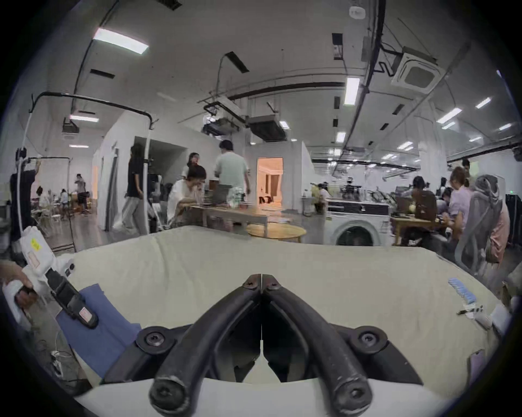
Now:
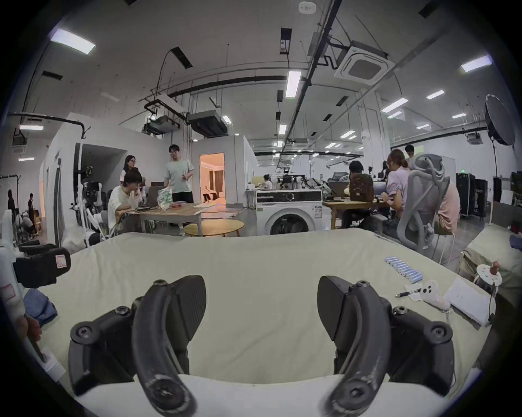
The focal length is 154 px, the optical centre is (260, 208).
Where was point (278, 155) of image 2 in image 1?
[334, 164]
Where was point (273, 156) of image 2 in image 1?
[329, 164]
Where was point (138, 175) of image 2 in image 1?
[202, 171]
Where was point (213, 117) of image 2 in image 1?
[273, 122]
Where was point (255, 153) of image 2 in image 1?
[312, 160]
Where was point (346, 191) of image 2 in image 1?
[411, 208]
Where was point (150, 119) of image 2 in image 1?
[209, 120]
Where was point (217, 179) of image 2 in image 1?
[272, 183]
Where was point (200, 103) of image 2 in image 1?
[258, 107]
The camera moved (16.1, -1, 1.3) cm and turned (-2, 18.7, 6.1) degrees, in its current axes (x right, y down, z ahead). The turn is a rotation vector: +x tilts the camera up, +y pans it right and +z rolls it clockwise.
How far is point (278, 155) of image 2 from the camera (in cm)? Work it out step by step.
Same point in image 1: (334, 164)
Lens distortion: too large to triangulate
Depth ≈ 750.4 cm
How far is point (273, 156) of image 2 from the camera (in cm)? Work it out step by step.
Same point in image 1: (329, 164)
Lens distortion: too large to triangulate
Depth ≈ 753.8 cm
